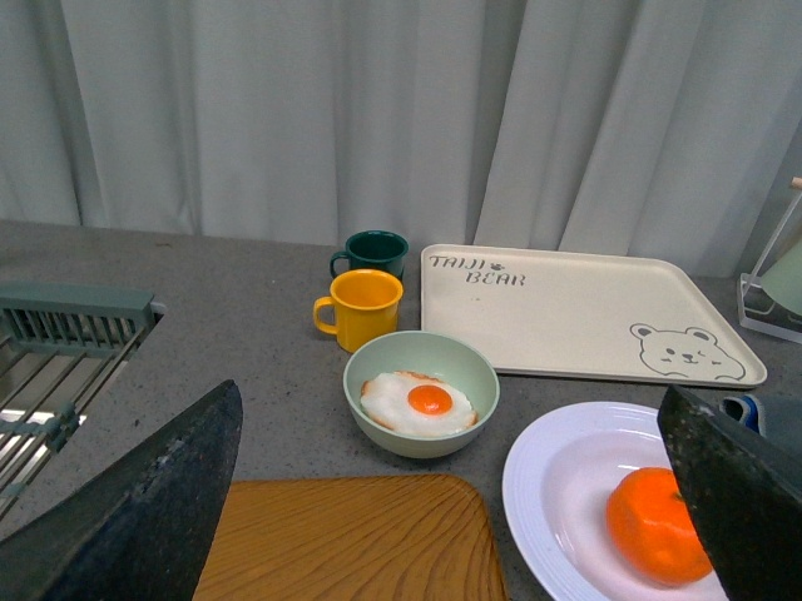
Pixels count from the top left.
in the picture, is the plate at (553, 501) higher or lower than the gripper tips In the picture, the plate at (553, 501) appears lower than the gripper tips.
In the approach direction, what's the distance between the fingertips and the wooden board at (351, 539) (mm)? The wooden board at (351, 539) lies ahead of the gripper tips, along the gripper axis, by 146mm.
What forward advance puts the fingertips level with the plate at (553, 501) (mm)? The gripper's remaining advance to be level with the plate at (553, 501) is 178mm.
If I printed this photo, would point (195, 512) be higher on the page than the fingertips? No.
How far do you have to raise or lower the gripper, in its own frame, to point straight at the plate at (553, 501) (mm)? The up/down offset of the plate at (553, 501) from the tool axis, in the end effector's frame, is 254mm down.
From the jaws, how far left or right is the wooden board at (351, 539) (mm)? Compared with the fingertips, the wooden board at (351, 539) sits off to the side by 45mm to the left.
